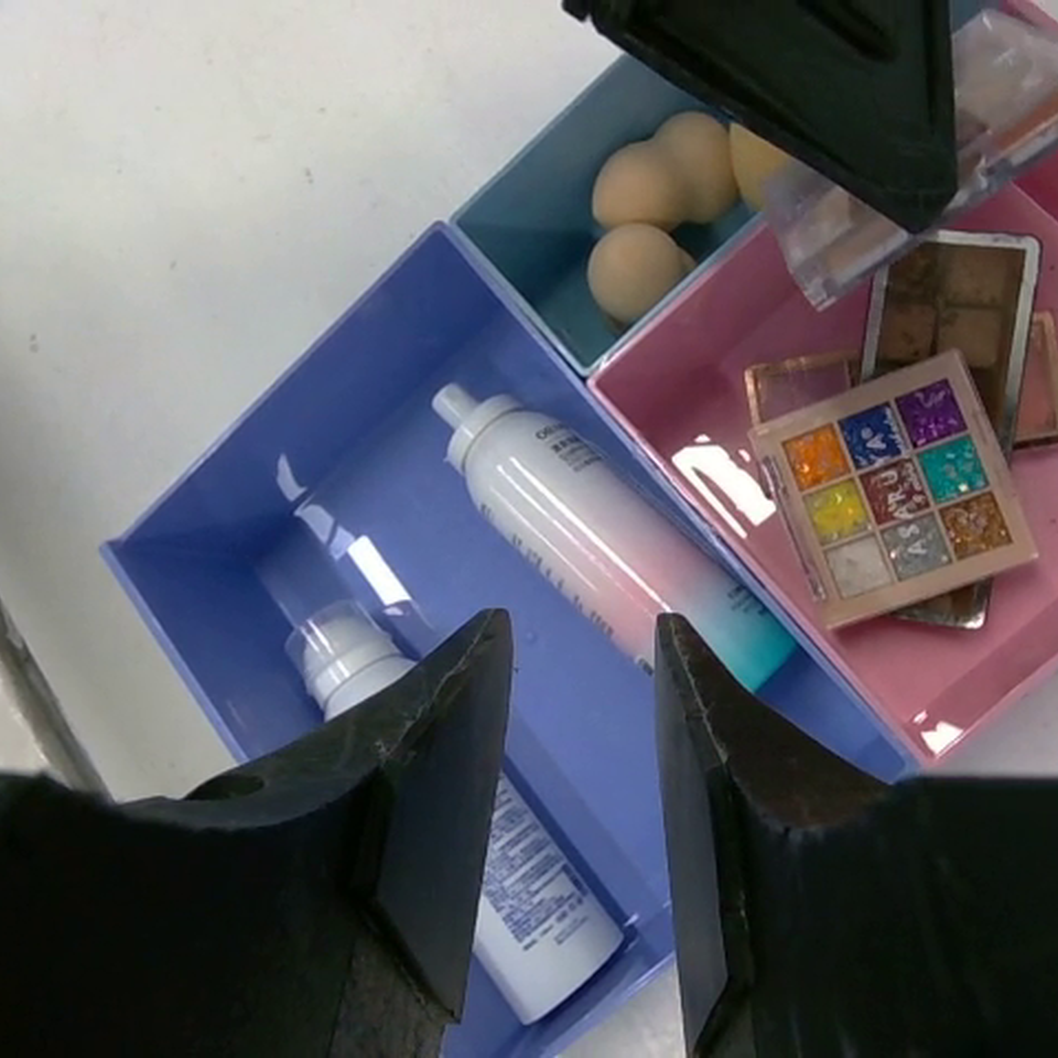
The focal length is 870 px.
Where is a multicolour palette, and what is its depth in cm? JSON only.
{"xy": [889, 474], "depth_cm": 27.5}
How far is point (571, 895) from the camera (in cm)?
28.9
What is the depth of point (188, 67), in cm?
40.6
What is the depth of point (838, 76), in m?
0.161
